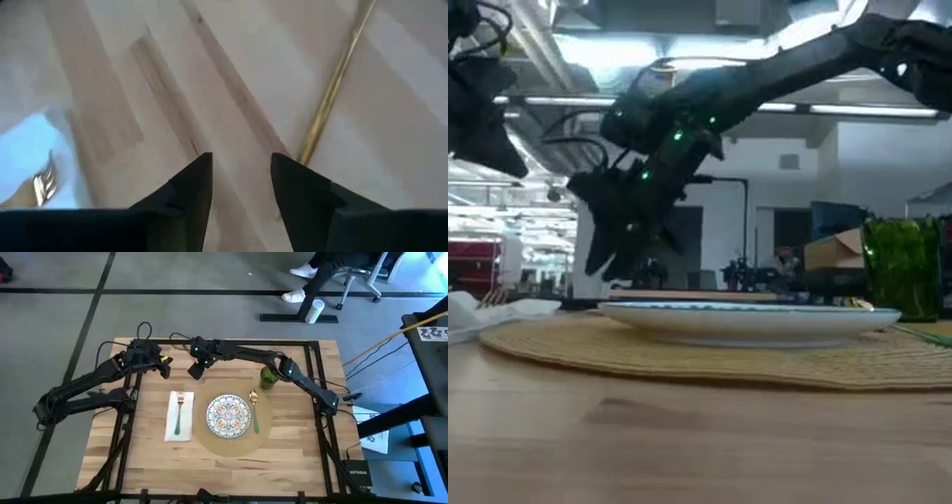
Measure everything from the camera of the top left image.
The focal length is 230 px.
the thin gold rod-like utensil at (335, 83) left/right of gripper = right
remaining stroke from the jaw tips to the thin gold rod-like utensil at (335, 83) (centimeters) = 5.5
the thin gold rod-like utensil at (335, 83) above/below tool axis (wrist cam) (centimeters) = up: 2.8
